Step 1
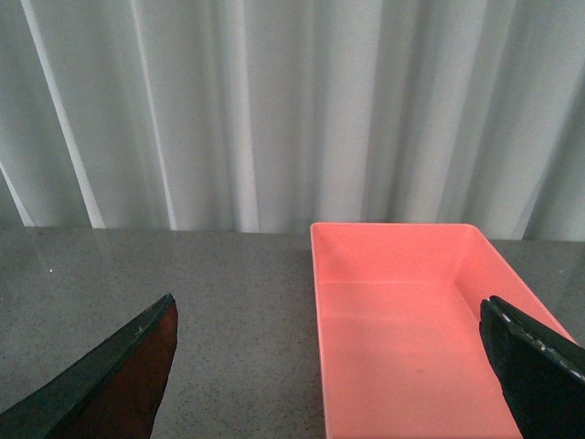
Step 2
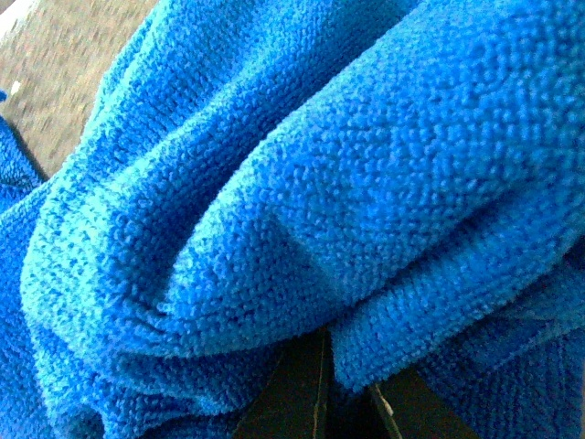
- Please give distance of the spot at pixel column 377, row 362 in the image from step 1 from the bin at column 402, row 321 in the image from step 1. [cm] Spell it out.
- Eight centimetres.
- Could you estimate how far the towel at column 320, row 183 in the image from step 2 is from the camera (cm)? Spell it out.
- Six centimetres.
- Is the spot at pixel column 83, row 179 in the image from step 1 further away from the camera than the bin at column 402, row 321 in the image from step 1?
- Yes.
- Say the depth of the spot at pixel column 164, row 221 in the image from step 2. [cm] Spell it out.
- Six centimetres.
